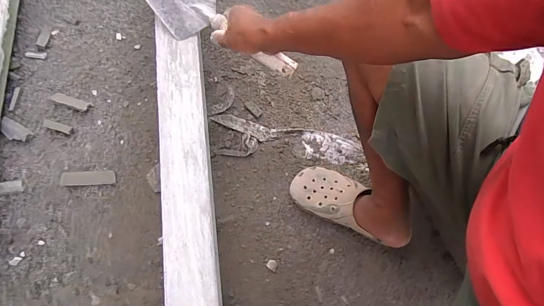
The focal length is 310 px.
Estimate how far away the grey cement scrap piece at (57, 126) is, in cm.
70.2
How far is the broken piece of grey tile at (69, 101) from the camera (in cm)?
72.2
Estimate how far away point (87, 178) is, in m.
0.677
